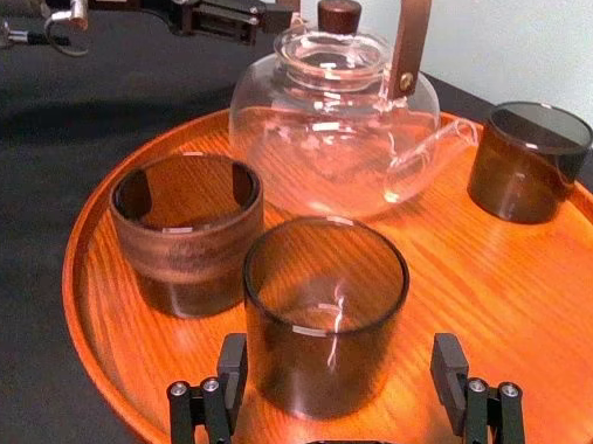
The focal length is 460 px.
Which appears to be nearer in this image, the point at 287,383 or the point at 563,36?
the point at 287,383

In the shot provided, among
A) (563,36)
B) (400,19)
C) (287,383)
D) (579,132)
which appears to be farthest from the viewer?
(563,36)

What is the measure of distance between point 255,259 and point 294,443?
76 mm

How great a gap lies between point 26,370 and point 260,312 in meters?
0.127

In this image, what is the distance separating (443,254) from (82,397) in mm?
206

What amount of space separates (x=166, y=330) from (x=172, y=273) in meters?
0.038

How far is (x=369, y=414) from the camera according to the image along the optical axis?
198mm

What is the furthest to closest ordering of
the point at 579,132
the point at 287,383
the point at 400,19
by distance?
the point at 579,132, the point at 400,19, the point at 287,383

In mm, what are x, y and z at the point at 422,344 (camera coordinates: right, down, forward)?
(63, 61, 227)

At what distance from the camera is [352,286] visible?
0.229 m

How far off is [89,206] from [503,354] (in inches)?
9.91

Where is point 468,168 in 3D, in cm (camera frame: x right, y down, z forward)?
(13.5, -4.2, 35.3)

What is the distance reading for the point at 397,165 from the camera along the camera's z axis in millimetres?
267

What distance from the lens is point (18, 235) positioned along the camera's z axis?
294 mm

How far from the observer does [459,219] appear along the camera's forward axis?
30.6cm

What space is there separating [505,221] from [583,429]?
14.7cm

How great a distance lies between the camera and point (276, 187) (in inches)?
11.25

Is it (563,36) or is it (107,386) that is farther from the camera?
(563,36)

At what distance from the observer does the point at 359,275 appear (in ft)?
0.727

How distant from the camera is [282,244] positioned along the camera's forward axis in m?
0.214

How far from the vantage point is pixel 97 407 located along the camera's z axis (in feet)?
0.672

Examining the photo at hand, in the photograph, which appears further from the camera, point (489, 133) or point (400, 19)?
point (489, 133)

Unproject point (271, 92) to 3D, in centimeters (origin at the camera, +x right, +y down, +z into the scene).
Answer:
(-1.5, -7.9, 27.9)
